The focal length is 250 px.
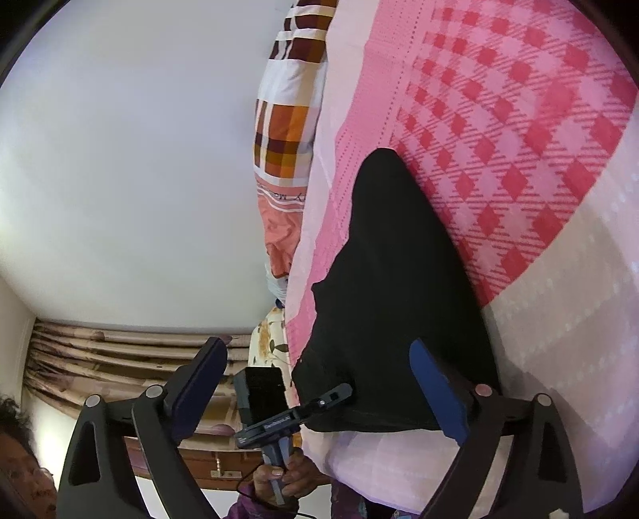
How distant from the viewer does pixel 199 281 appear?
3.286 ft

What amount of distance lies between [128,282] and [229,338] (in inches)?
26.37

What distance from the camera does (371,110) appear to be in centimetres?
21.6

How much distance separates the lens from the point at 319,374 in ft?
1.283

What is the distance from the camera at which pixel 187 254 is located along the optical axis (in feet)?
2.829

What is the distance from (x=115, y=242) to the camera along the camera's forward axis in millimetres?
727

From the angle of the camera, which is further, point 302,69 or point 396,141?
point 302,69

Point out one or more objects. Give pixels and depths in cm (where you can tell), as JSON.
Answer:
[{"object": "sheet", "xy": [519, 119]}, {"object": "white wall", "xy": [119, 159]}, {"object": "pants", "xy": [391, 272], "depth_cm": 17.4}]

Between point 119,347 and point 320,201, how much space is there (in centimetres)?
156.0

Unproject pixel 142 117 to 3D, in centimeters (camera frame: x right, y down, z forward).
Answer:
(-48.0, -42.0, 43.9)

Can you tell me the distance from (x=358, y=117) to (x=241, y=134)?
0.449 m

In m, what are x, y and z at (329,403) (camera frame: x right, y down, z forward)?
(0.012, 0.153, 0.257)

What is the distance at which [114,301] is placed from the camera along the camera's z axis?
0.987 metres

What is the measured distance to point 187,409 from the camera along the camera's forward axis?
72 millimetres

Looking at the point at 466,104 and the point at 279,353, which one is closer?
the point at 466,104

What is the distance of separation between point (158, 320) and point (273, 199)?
1.111m

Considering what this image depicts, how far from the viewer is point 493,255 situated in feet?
0.330
